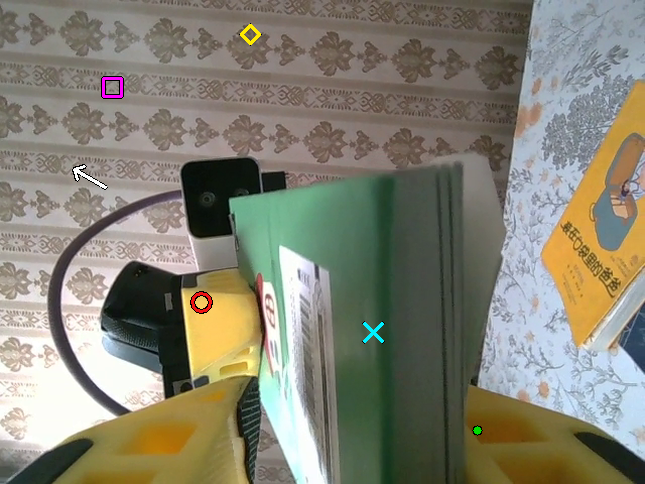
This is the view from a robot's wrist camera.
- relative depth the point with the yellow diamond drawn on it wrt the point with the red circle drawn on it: 0.49 metres.
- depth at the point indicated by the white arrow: 0.67 metres.
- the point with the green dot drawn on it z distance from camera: 0.07 metres.
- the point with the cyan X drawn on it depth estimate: 0.05 metres.
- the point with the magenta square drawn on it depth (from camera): 0.65 metres.
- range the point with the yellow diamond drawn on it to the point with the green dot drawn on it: 0.69 metres.
